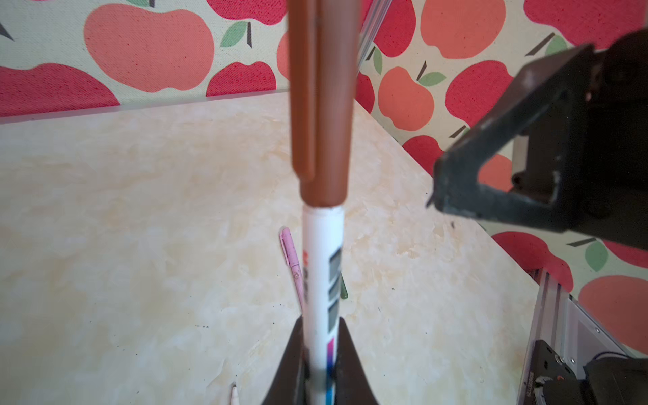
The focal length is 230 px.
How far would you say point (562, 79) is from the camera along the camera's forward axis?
0.08 m

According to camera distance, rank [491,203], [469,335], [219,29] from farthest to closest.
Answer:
1. [219,29]
2. [469,335]
3. [491,203]

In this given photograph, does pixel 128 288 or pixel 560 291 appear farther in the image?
pixel 560 291

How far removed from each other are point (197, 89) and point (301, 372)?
1.808 feet

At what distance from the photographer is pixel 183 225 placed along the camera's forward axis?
311 millimetres

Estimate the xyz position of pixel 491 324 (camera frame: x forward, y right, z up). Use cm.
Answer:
(40.2, 30.6, -21.1)

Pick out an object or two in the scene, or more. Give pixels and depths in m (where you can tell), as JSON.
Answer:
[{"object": "white pen", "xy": [321, 252], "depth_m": 0.053}, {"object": "brown cap", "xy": [322, 105]}]

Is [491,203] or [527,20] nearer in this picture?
[491,203]

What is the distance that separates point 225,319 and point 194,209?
5.94 inches

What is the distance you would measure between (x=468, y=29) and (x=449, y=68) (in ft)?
0.25

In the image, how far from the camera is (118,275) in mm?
256

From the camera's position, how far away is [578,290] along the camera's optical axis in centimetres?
52.0

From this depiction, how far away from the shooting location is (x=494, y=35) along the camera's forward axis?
0.49m

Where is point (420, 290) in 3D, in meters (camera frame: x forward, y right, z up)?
(0.391, 0.175, -0.149)

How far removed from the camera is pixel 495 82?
0.51 m

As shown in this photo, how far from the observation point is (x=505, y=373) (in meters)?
0.36

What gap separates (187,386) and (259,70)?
56.0 centimetres

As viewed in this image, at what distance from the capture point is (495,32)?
0.49m
